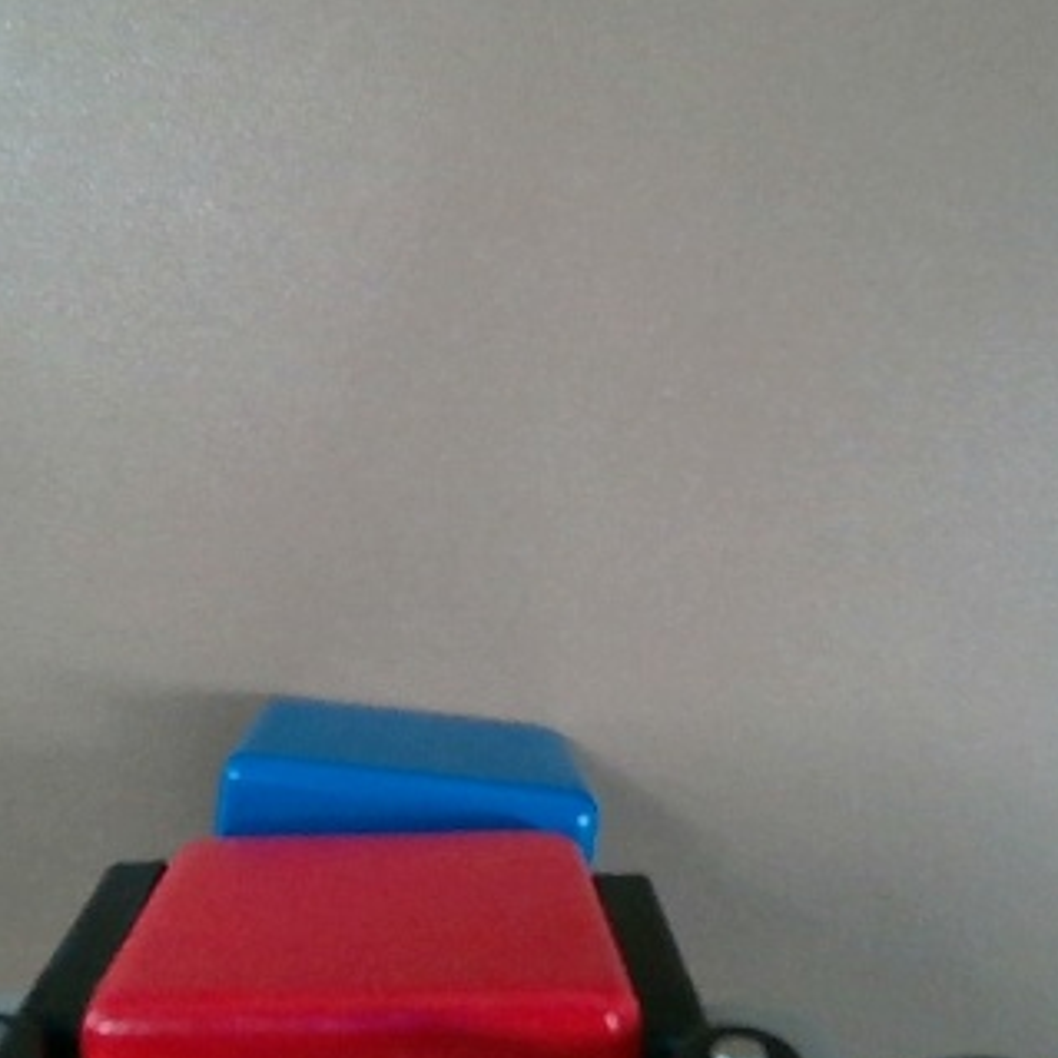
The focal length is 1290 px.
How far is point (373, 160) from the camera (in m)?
0.21
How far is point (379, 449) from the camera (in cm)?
21.2
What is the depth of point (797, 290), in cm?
21.6
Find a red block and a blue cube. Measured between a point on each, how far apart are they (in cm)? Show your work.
Red block: pixel (363, 1043), depth: about 11.9 cm
Blue cube: pixel (402, 777), depth: about 16.6 cm
Gap in the image plane: about 1.4 cm
Depth gap = 16.6 - 11.9 = 4.7 cm
Total distance = sqrt(gap in the image plane^2 + depth gap^2) = sqrt(1.4^2 + 4.7^2) = 4.9 cm
